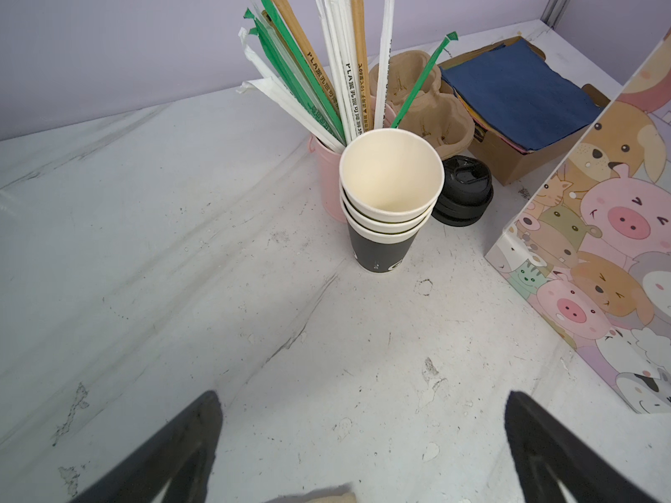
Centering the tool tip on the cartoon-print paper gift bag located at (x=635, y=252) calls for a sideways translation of 0.200 metres to the right.
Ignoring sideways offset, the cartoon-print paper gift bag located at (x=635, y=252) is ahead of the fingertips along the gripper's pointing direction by 0.124 metres.
